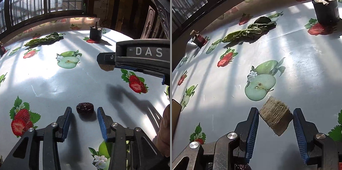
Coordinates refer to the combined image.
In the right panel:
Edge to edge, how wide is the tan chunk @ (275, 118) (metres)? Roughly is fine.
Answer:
0.03 metres.
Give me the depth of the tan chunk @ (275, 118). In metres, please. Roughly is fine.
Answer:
0.11 metres.
